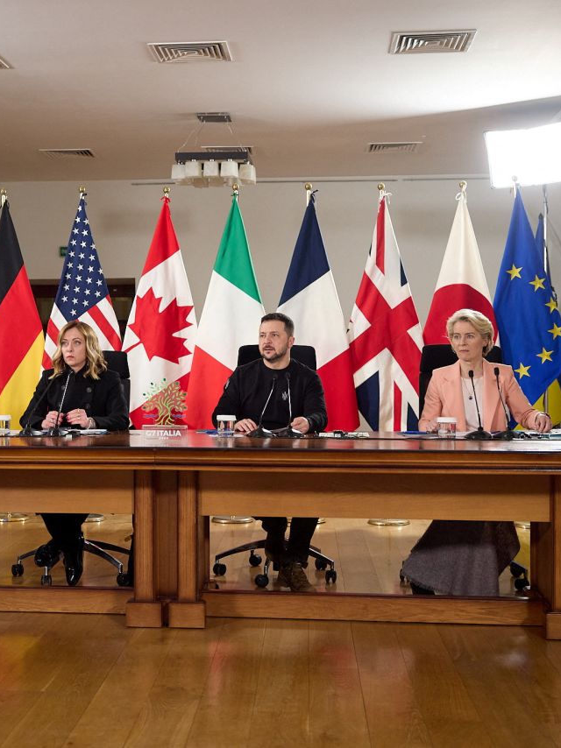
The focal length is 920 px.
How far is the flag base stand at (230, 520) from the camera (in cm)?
590.8
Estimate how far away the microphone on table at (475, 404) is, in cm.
351.7
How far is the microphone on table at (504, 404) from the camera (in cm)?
354.3
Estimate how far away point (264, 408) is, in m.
4.059
